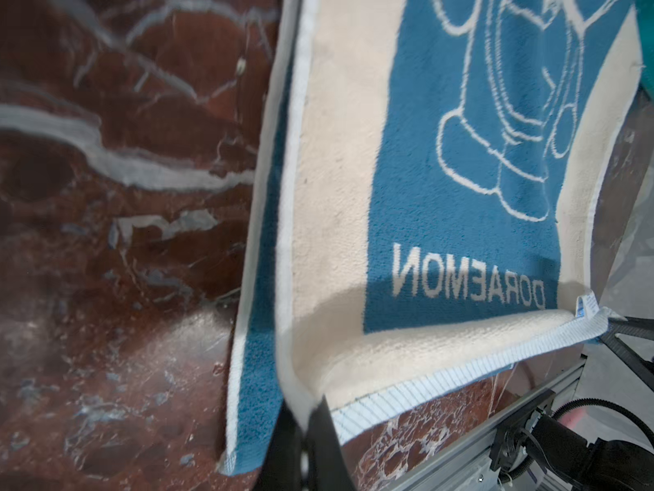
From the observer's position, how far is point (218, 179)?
4.22 inches

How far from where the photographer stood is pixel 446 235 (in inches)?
6.73

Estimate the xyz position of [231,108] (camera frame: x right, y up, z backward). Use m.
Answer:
(-0.037, 0.050, -0.104)

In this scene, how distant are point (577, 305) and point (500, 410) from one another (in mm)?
193

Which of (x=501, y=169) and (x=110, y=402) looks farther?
(x=501, y=169)

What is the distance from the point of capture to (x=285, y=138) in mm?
115

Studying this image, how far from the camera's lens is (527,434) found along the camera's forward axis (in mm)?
394

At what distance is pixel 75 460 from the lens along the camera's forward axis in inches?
3.92

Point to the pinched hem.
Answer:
(468, 369)

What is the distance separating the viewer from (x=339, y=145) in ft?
0.405

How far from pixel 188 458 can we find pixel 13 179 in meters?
0.128

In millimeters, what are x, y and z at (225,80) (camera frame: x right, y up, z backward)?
(-38, 58, -101)

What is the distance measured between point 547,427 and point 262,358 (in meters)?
0.493

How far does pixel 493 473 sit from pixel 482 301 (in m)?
0.372

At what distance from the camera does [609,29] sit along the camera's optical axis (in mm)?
241

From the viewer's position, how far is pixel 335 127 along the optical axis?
0.121m

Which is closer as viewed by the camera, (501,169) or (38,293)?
(38,293)

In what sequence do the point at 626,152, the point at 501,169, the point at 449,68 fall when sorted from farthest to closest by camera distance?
the point at 626,152
the point at 501,169
the point at 449,68
